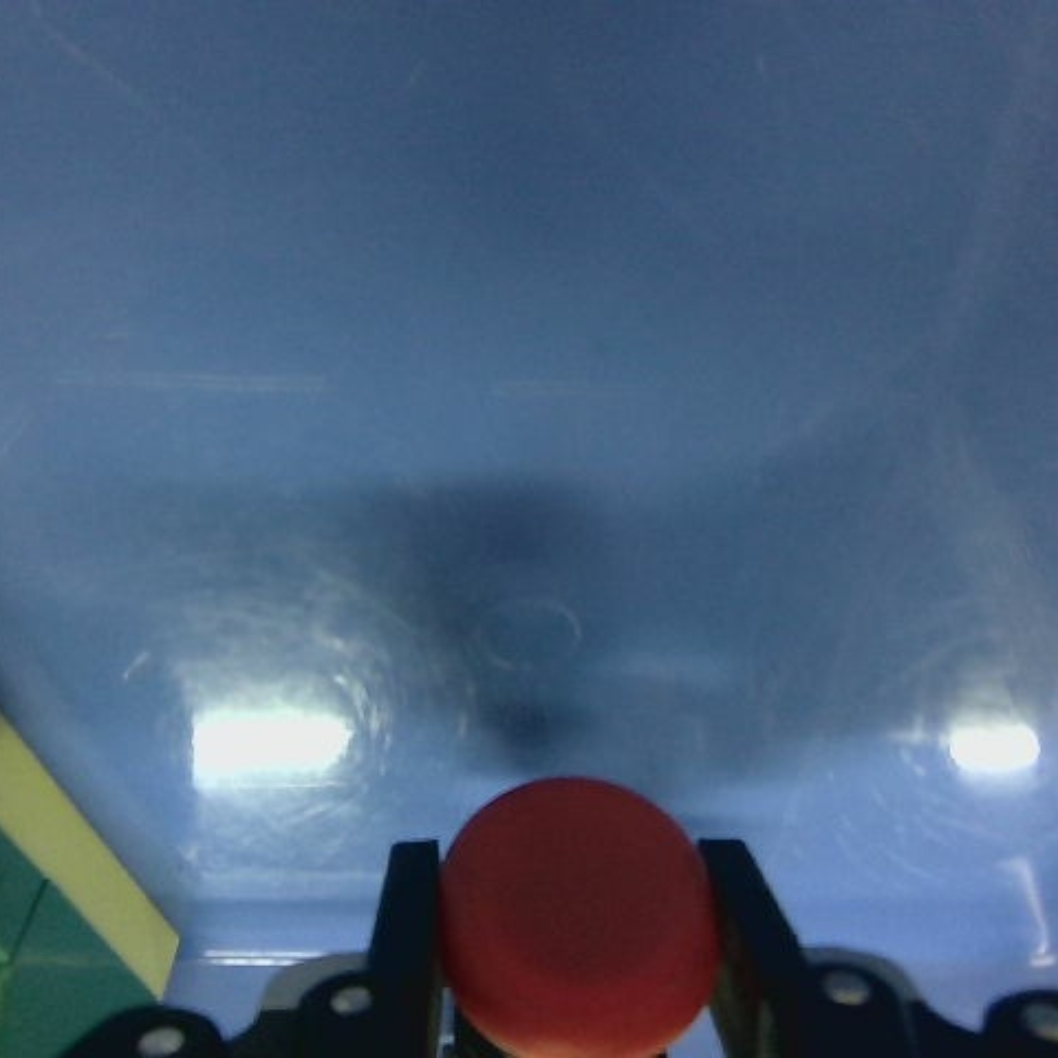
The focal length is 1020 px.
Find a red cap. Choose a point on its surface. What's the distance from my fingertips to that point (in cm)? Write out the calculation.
Where the fingertips would meet: pixel (566, 899), depth ≈ 16.0 cm
Red cap: pixel (576, 893), depth ≈ 13.2 cm
Forward = object depth − fingertip depth = 13.2 − 16.0 = -2.8 cm
Right of the fingertips ≈ -0.1 cm
Down from the fingertips ≈ -1.1 cm
Straight-line distance = √(forward² + right² + down²) = √((-2.8)² + (-0.1)² + (-1.1)²) = 3.0 cm
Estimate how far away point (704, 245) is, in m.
0.115
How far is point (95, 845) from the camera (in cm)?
19.9
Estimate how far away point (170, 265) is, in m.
0.119
